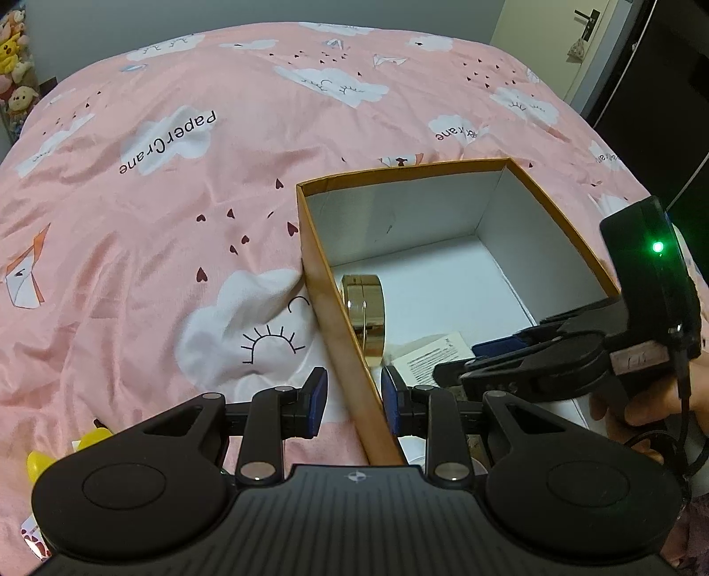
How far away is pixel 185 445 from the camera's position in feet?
0.208

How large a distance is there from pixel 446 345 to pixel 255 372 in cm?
15.8

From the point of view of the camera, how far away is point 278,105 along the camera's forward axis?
423mm

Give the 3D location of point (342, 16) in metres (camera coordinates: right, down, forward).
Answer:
(-0.081, -1.657, 1.442)

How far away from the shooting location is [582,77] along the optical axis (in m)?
1.359

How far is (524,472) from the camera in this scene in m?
0.055

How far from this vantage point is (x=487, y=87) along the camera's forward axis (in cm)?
72.9

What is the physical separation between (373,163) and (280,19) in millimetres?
1686

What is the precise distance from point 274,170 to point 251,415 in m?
0.381

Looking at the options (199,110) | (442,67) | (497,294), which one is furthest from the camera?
(442,67)

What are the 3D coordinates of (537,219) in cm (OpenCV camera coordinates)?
(17.3, -7.3, 27.5)

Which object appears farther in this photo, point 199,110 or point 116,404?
point 199,110

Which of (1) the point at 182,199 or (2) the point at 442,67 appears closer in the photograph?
(1) the point at 182,199

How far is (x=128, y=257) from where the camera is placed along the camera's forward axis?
0.266 metres

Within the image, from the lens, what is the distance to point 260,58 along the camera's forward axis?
1.657ft

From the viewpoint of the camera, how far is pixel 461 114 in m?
0.600

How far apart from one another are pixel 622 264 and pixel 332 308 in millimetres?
165

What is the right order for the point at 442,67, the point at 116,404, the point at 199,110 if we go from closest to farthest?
the point at 116,404 → the point at 199,110 → the point at 442,67

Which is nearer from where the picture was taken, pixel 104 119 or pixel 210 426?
pixel 210 426

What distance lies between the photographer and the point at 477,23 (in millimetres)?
1675

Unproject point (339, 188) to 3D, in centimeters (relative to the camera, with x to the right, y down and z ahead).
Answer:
(-1.3, -8.5, 25.0)

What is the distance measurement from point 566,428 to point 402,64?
3.069 feet

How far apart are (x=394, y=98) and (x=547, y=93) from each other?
60.5 cm
